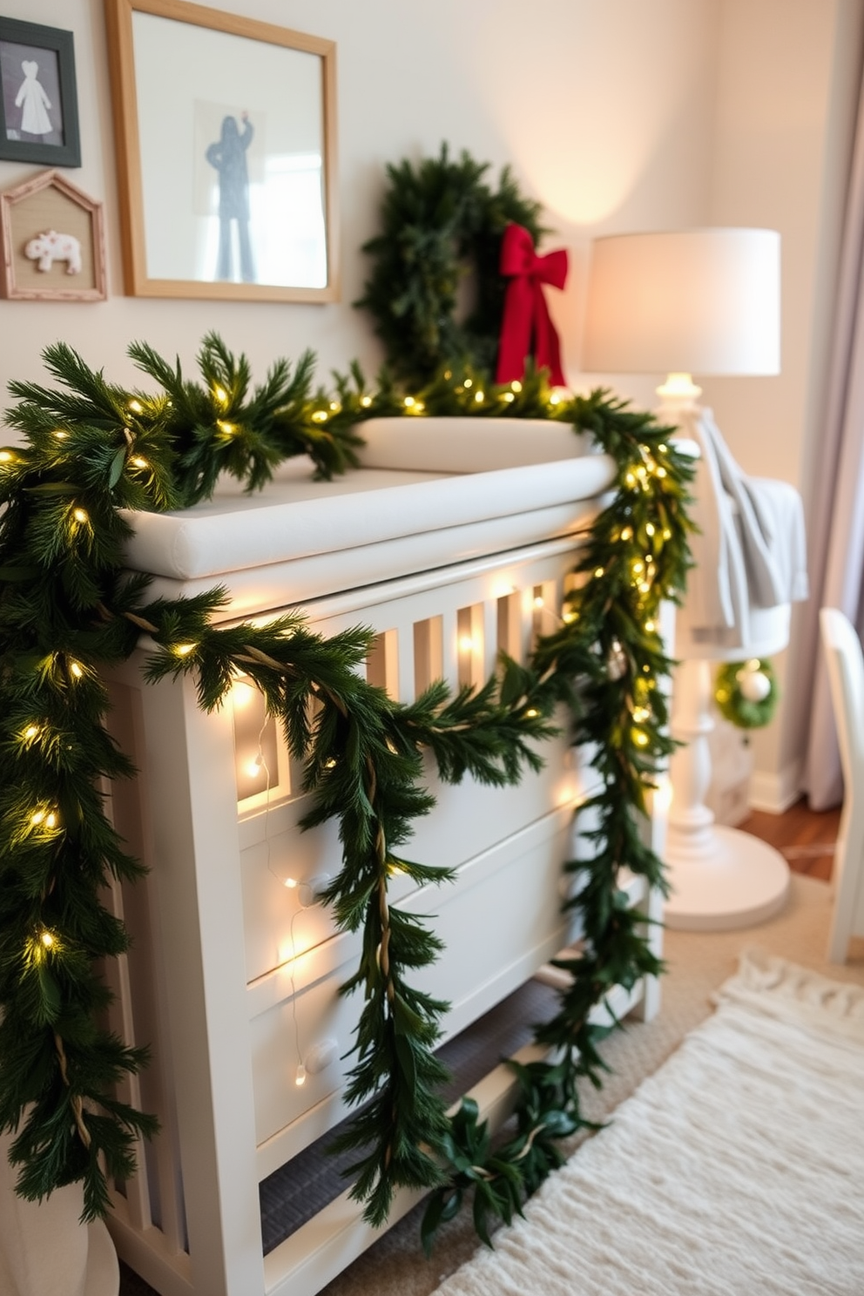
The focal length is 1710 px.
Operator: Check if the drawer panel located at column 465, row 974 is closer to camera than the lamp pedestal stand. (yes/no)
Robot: yes
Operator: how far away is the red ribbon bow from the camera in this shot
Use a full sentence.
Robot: Measured from the camera, the red ribbon bow is 3.19 m away.
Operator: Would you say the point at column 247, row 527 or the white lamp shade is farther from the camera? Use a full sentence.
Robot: Of the point at column 247, row 527 and the white lamp shade, the one with the larger depth is the white lamp shade.
